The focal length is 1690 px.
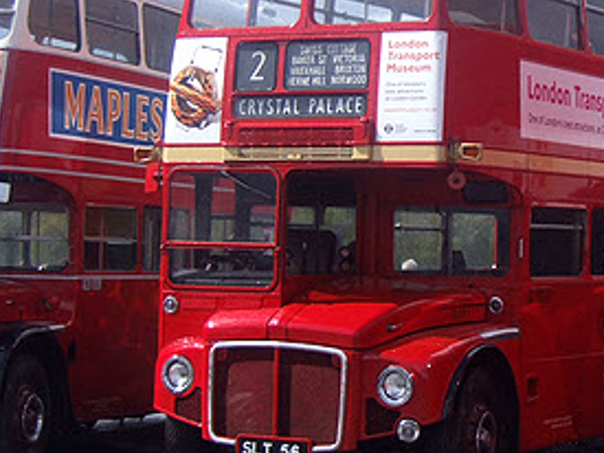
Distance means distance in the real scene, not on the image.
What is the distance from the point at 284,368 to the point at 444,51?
2.50 metres

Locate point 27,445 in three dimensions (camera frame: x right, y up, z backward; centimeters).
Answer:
(-219, -175, -1390)

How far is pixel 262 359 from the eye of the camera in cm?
1179

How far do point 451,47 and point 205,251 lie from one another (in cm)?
243

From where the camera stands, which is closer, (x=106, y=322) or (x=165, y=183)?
(x=165, y=183)

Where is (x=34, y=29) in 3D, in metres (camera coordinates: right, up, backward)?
(-2.21, 1.63, -14.31)

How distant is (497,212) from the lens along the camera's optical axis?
12736 millimetres

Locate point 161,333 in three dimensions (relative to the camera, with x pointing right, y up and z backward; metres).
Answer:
(-1.04, -0.79, -12.80)

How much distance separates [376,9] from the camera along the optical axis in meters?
12.3

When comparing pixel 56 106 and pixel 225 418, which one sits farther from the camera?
pixel 56 106

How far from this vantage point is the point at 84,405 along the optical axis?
15.1 meters

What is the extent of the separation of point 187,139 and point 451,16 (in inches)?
87.3

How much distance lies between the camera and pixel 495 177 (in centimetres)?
1238

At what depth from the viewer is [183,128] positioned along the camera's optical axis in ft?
42.1

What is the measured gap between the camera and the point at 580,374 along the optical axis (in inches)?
537

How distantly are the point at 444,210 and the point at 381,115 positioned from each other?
127cm

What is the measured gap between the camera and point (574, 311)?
532 inches

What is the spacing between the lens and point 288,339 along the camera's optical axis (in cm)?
1169

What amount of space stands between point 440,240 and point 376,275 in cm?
63

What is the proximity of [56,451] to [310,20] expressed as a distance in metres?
5.16
